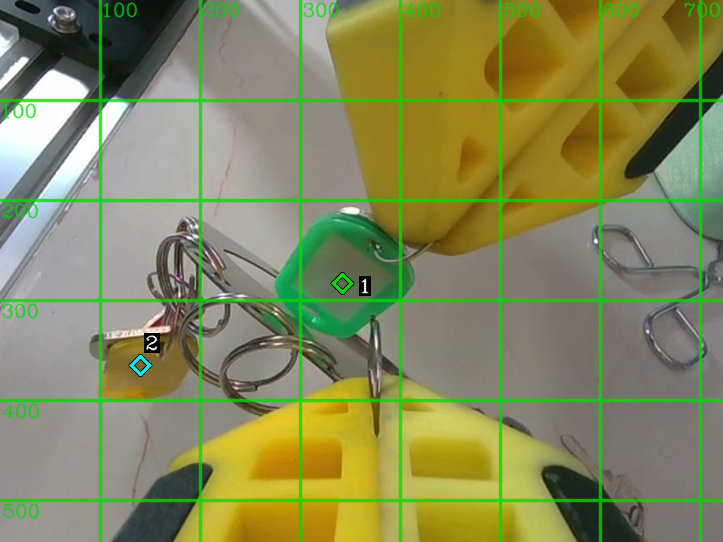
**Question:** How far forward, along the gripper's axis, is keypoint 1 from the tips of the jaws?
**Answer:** Around 1.2 cm

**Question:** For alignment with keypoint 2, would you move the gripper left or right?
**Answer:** Left

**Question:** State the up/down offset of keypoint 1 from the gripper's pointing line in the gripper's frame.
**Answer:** 1.8 cm up

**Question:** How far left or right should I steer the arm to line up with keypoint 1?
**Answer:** 0.6 cm left

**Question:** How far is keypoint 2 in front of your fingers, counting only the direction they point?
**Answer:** Around 4.2 cm

